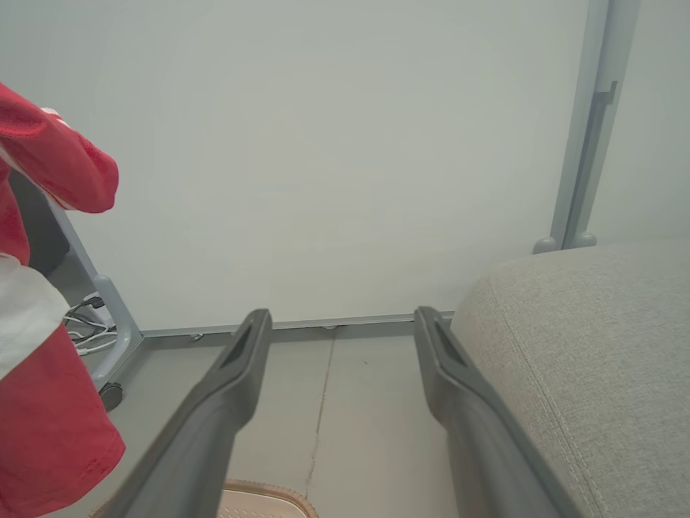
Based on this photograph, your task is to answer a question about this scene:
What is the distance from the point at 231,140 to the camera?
63.8cm

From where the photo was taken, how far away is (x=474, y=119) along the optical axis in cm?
61.0

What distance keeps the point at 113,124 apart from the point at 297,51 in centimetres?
35.1

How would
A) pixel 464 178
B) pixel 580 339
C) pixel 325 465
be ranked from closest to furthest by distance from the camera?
pixel 580 339 < pixel 325 465 < pixel 464 178

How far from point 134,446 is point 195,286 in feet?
1.12

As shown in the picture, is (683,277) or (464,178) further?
(464,178)

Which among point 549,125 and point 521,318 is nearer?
point 521,318

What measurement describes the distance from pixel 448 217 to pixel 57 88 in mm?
733

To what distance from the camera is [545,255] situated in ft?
1.43

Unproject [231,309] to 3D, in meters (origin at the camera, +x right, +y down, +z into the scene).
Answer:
(-0.268, 0.119, 0.814)

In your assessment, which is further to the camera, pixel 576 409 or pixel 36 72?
pixel 36 72

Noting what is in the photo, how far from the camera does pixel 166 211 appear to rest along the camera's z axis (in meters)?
0.70

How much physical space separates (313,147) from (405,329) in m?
0.49

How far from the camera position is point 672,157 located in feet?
2.05

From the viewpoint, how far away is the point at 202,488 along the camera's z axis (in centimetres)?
6.0

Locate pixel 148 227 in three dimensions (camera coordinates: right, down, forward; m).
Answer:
(-0.405, -0.064, 0.721)

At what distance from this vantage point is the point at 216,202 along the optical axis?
2.272 feet

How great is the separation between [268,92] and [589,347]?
573mm

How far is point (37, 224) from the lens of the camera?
1468 mm

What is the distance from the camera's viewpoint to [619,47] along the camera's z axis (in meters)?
0.55

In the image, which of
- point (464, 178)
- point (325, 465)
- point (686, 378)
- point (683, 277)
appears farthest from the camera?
point (464, 178)

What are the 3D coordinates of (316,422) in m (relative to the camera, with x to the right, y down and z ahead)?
(-0.055, 0.317, 0.656)

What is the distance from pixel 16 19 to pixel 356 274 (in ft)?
2.37
